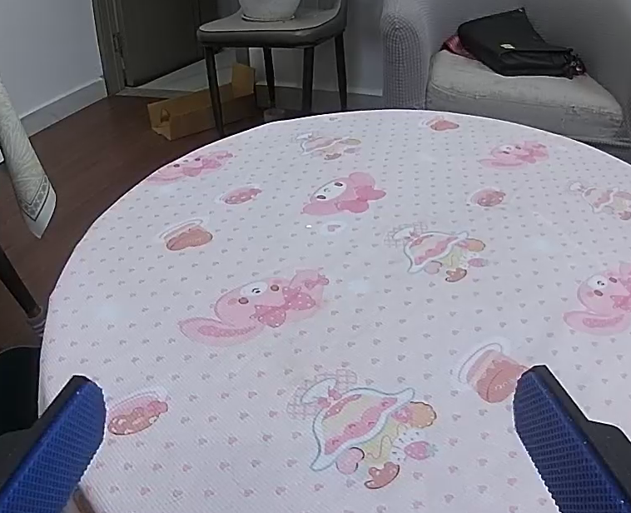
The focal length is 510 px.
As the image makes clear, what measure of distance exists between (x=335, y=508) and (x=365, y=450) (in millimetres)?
30

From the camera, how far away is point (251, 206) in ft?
1.20

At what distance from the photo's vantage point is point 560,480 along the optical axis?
8.5 cm

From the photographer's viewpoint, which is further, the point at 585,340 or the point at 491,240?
the point at 491,240

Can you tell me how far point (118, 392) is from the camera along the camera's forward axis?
22.7 cm

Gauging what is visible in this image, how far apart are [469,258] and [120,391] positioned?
0.700 ft

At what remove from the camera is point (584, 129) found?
1039 mm

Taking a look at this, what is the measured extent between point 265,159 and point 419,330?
0.756 ft

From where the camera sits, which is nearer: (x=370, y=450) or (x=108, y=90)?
(x=370, y=450)

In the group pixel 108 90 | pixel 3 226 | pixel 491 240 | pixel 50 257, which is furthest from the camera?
pixel 108 90

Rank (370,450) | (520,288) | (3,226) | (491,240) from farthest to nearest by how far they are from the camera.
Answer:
1. (3,226)
2. (491,240)
3. (520,288)
4. (370,450)

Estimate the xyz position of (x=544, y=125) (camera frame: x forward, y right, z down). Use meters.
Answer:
(1.059, 0.526, -0.293)

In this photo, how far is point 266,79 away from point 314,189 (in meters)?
1.70

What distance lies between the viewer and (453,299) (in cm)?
27.6

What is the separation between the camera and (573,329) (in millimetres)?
249

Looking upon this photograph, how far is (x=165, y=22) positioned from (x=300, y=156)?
2.52m

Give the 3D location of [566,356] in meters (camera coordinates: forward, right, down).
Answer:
(0.235, 0.127, 0.052)

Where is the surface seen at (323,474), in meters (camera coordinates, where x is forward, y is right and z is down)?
(0.192, 0.003, 0.087)

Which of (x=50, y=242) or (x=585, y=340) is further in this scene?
(x=50, y=242)

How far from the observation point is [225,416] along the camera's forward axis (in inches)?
8.57

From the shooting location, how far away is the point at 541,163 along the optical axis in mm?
412

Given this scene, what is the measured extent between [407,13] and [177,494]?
105.4cm

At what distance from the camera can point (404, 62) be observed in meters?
1.06
